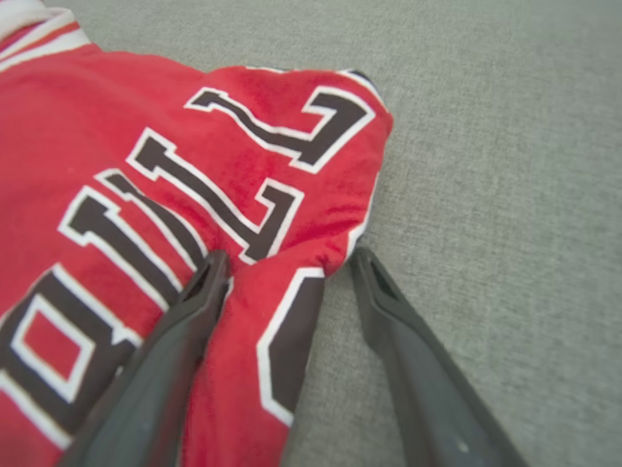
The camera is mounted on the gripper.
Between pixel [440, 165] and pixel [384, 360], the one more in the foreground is pixel [384, 360].
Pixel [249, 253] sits 9.8 cm from the camera.
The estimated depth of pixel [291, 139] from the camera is 10.4 cm.
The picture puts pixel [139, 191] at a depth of 8.8 cm.
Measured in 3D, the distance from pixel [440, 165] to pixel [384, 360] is 7.4 cm.
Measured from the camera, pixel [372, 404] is 8.1 cm away.
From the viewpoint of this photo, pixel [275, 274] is 8.7 cm away.
